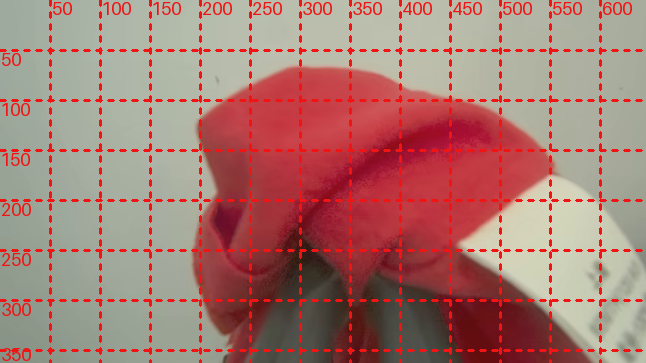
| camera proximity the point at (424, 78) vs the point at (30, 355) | point at (424, 78) |
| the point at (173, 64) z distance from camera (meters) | 0.531 |
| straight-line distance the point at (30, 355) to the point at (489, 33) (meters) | 0.783 |
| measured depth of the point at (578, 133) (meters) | 0.595 |
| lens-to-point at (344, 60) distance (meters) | 0.540 |
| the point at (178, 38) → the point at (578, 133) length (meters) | 0.543 |
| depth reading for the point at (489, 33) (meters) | 0.533 |
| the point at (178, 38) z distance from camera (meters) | 0.519 |
